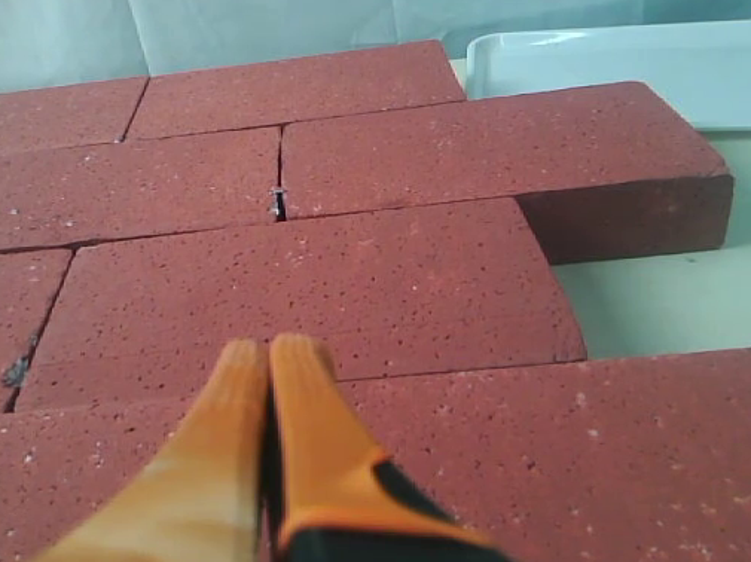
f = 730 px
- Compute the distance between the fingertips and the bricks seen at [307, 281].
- approx. 23.4 cm
